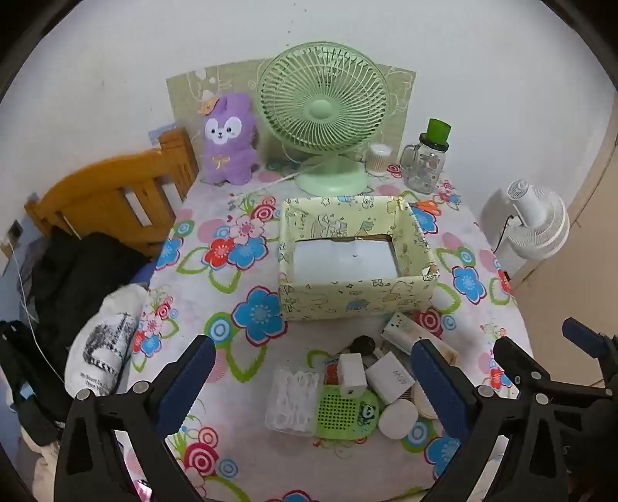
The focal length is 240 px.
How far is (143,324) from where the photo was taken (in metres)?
0.315

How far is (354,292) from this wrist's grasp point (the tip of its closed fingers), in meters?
0.142

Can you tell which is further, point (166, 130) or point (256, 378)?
point (166, 130)

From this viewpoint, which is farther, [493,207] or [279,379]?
[493,207]

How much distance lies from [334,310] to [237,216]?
0.285 m

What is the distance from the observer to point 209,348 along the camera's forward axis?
103mm

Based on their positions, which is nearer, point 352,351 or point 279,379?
point 279,379

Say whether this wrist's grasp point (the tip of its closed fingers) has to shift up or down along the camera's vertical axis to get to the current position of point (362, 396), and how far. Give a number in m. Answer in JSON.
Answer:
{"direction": "down", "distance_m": 0.126}

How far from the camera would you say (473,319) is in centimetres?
33.0

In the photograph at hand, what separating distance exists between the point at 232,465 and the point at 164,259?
371 millimetres

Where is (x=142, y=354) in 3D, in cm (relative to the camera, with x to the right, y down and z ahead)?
(-26.5, 13.3, 28.6)

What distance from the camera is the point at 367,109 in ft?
0.967

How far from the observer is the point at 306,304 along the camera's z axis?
284 mm

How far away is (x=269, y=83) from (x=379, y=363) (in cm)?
43.4

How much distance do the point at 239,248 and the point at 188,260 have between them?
0.101m

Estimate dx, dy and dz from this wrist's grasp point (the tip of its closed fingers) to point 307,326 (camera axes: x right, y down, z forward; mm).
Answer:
(-5, 46, 199)

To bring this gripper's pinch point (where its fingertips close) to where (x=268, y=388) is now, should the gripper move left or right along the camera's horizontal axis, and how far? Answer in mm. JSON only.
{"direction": "left", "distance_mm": 55}

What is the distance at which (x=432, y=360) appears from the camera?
87 mm

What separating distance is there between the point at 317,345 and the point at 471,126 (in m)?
0.715

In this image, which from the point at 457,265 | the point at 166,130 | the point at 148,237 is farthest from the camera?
the point at 148,237

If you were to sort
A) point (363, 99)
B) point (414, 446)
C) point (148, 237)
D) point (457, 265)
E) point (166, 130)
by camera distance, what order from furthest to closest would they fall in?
1. point (148, 237)
2. point (166, 130)
3. point (457, 265)
4. point (363, 99)
5. point (414, 446)

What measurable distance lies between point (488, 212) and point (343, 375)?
92.4cm

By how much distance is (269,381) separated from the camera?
0.926ft

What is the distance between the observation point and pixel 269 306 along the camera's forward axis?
1.135 feet

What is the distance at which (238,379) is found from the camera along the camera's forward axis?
0.282m

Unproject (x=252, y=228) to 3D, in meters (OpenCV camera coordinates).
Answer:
(-0.112, -0.079, 0.439)

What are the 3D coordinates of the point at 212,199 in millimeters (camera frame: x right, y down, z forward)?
(-226, -160, 493)
